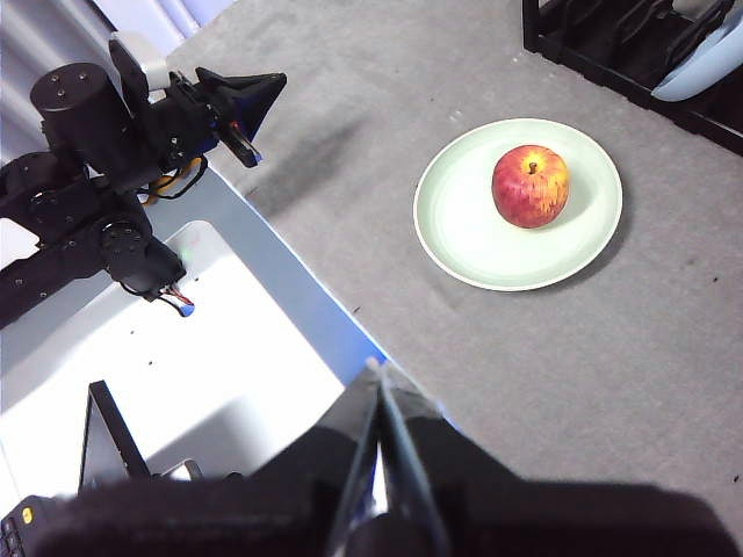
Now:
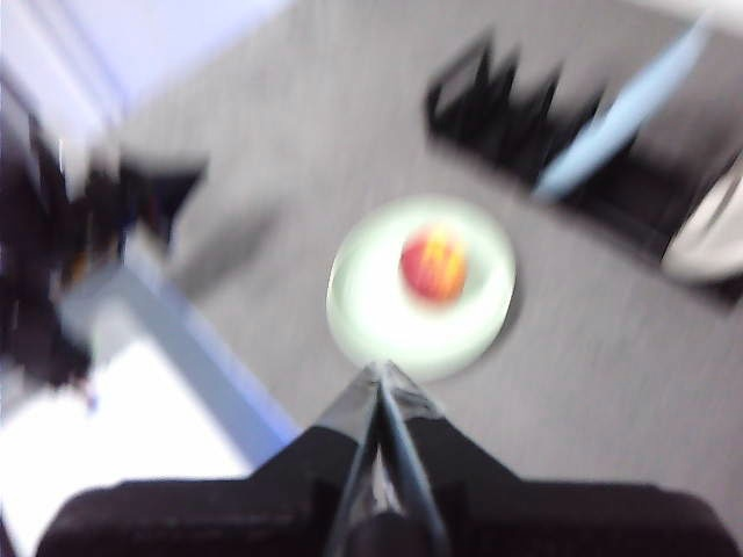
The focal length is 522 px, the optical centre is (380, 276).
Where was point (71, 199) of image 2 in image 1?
[158, 107]
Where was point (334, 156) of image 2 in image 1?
[421, 63]
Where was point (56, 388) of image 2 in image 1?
[152, 298]
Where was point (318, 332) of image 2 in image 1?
[403, 252]
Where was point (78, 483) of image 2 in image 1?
[175, 387]
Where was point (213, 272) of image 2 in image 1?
[295, 188]
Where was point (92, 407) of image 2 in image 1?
[185, 316]
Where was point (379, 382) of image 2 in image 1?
on the gripper
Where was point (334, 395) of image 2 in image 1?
[420, 315]
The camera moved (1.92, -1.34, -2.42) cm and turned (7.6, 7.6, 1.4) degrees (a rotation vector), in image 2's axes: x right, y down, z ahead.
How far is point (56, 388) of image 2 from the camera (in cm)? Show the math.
Match in image 1: (152, 298)
Lens distortion: small
Corrected for the turn = (152, 298) rotated by (-7.6, -7.6, -1.4) degrees = (61, 379)
Parallax in y = 379 − 388 = -9 px, too small to triangulate
Estimated depth ≈ 57.0 cm
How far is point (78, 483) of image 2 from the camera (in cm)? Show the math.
Match in image 1: (175, 387)
Lens distortion: small
Corrected for the turn = (175, 387) rotated by (-7.6, -7.6, -1.4) degrees = (84, 479)
Parallax in x = 84 − 78 = 6 px, too small to triangulate
Estimated depth ≈ 51.8 cm
